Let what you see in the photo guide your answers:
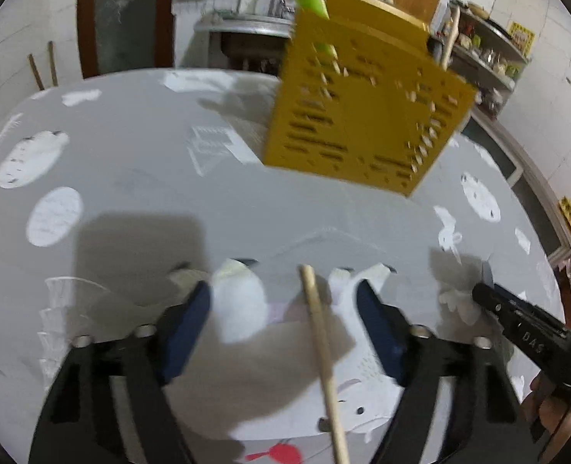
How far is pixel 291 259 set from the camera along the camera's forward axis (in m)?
0.151

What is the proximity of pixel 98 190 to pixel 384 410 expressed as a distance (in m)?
0.252

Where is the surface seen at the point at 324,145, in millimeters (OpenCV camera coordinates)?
(30, -68, 177)

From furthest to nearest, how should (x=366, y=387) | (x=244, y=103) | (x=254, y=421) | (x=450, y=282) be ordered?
(x=244, y=103) → (x=450, y=282) → (x=366, y=387) → (x=254, y=421)

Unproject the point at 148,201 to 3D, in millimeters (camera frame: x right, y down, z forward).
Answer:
(-97, -21, 149)

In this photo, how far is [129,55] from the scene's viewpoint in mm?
886

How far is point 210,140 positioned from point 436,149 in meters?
0.201

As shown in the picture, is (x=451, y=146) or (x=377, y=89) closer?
(x=377, y=89)

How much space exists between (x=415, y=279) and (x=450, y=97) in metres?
0.145

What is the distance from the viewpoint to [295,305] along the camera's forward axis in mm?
135

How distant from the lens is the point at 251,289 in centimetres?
13.5

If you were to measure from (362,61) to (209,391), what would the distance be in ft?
0.688

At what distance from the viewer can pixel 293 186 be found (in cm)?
18.5

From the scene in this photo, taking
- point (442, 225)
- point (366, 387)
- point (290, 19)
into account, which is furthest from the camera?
point (290, 19)

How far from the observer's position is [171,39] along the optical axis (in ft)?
2.918

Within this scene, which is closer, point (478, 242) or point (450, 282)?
point (450, 282)

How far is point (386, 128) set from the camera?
0.159m

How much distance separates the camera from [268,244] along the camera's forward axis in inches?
6.03

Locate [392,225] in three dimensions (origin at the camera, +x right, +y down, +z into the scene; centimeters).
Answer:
(9.1, -0.5, 18.8)

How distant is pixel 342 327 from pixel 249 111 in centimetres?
22.4

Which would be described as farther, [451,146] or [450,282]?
[451,146]

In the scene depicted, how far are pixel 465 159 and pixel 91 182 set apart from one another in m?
0.517

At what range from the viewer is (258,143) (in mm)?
205
